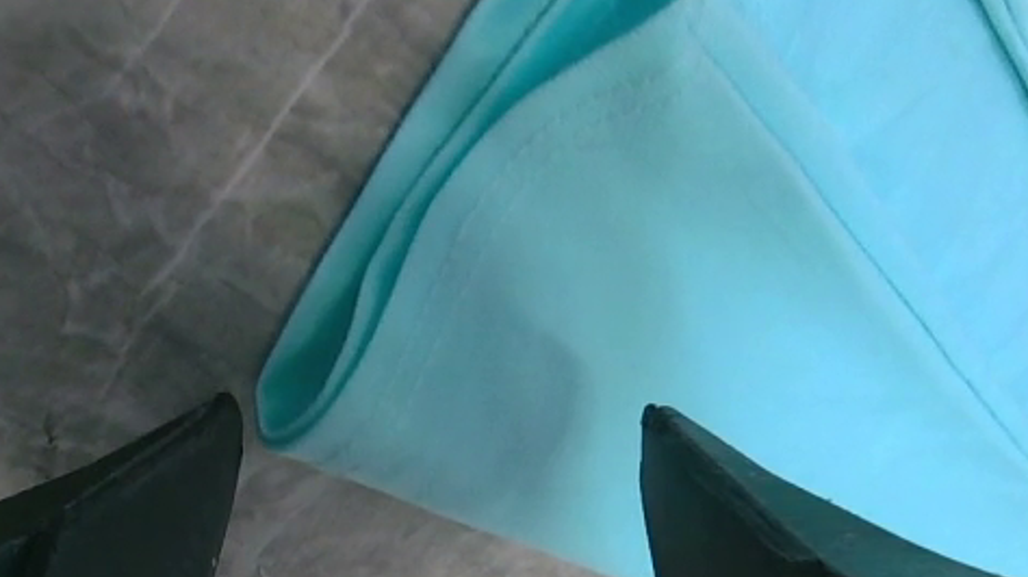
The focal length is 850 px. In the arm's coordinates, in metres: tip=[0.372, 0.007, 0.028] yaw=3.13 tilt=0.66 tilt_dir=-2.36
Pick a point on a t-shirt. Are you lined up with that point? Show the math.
T-shirt: pixel (753, 228)
Where the gripper would land if it went straight down: (408, 393)
Error right in the picture ≈ 0.083 m
Error up in the picture ≈ 0.019 m
Picture right, in the arm's axes = (cos(yaw), sin(yaw)) = (cos(3.13), sin(3.13)) = (-1.000, 0.012)
Picture up, in the arm's axes = (-sin(yaw), cos(yaw)) = (-0.012, -1.000)
Move = error right × picture right + error up × picture up = 0.083 × (-1.000, 0.012) + 0.019 × (-0.012, -1.000) = (-0.083, -0.018) m
Goal = tip + move = (0.372, 0.007) + (-0.083, -0.018) = (0.289, -0.011) m
Length of the move = √((-0.083)² + (-0.018)²) = 0.085 m
Lined up (within 0.02 m)? 0.085 ≥ 0.02, so no
